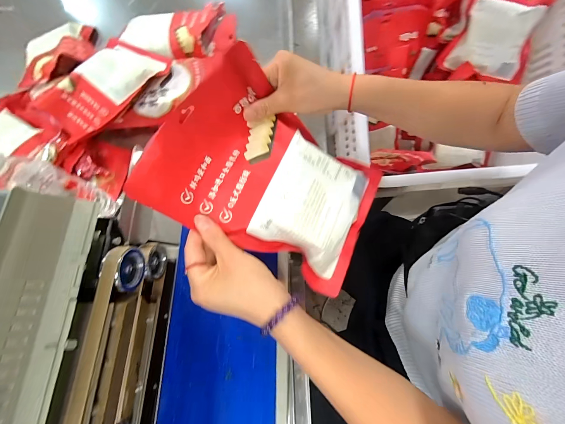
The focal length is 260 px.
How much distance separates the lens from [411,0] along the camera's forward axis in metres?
0.570

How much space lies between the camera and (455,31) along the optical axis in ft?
2.008

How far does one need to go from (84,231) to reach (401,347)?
1.379 feet

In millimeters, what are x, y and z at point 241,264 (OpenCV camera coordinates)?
(-41, 52, 264)

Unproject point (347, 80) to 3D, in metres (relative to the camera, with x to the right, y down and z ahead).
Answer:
(0.078, -0.156, 0.314)

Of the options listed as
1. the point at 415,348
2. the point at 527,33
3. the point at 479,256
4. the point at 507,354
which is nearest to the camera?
the point at 507,354

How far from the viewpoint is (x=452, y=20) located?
25.55 inches

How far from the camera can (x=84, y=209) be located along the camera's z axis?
243 millimetres

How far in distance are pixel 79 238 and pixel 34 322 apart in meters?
0.072

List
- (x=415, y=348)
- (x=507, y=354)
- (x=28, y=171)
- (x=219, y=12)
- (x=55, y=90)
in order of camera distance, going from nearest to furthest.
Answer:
(x=507, y=354) < (x=415, y=348) < (x=28, y=171) < (x=55, y=90) < (x=219, y=12)

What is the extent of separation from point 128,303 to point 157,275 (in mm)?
55

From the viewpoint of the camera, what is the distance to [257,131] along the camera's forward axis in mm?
318

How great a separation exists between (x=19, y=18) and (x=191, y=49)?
605 millimetres

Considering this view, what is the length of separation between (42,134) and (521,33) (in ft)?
3.377

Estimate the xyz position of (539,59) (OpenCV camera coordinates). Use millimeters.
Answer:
(558, -331, 575)

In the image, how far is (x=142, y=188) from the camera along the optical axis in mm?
247

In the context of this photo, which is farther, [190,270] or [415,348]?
[415,348]

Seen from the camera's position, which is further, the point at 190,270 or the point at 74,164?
the point at 74,164

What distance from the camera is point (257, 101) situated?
309mm

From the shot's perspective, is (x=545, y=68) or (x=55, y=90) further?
(x=545, y=68)

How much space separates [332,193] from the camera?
1.075ft

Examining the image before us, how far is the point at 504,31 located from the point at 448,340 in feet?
2.184

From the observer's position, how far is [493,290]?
0.207m
